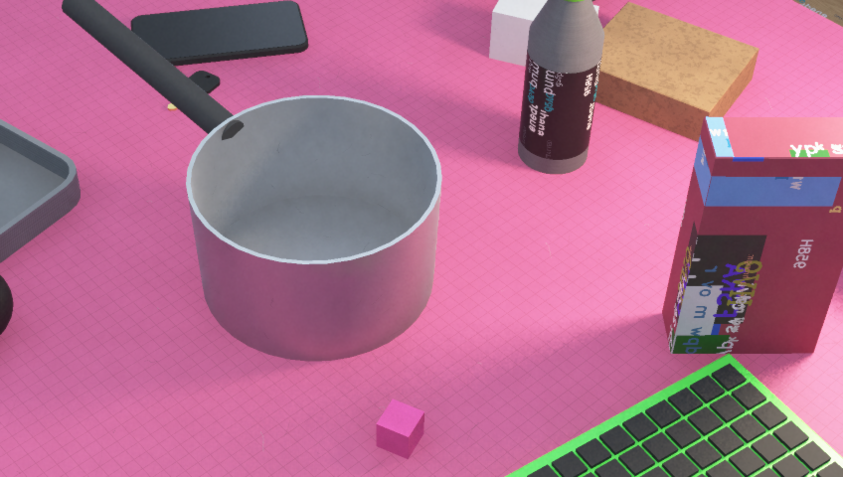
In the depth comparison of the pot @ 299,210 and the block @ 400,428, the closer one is the block.
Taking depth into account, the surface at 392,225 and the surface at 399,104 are 0.148 m apart.
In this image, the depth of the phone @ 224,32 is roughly 1.175 m.
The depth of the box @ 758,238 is 0.859 m.
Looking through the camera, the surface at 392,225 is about 1.014 m away.
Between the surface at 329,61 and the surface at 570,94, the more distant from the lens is the surface at 329,61.
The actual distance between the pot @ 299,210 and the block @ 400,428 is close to 0.232 m.
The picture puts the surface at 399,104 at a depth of 1.123 m.
